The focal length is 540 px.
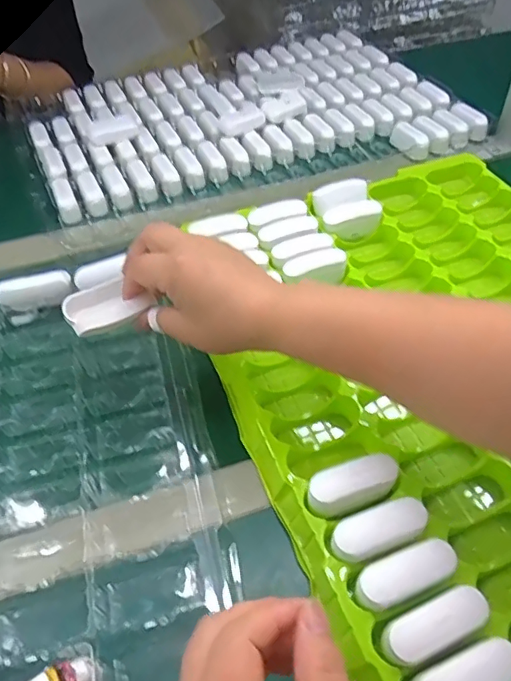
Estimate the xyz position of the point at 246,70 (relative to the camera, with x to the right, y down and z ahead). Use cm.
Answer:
(-1.4, -40.6, 80.5)

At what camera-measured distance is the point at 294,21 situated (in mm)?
1079

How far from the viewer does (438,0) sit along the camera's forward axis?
109.5 cm

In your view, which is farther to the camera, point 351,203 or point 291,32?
point 291,32

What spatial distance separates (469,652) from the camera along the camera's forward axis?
30.4 centimetres

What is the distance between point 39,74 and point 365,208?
0.522 meters

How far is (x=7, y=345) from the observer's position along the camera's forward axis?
0.496 metres

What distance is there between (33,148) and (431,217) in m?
0.499

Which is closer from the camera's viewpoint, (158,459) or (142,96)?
(158,459)

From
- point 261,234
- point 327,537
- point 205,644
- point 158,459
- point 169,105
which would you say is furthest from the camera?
point 169,105

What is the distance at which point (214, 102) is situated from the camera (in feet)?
2.351

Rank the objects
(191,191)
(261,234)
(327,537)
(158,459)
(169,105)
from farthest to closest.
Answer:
(169,105) > (191,191) > (261,234) > (158,459) > (327,537)

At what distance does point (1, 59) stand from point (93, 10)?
65.4cm

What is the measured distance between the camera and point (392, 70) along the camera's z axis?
30.34 inches

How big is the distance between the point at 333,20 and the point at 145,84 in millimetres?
534

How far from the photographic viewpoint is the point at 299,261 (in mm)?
524

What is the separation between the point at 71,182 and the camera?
0.639 metres

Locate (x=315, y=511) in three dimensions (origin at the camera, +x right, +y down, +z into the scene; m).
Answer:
(0.041, 0.118, 0.369)

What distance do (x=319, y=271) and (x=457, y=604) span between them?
30.7 centimetres

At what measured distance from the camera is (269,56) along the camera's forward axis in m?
0.810

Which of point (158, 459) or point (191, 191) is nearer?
point (158, 459)

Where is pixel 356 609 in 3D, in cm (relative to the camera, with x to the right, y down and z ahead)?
(6.2, 16.6, 32.9)

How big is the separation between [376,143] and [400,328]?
467mm
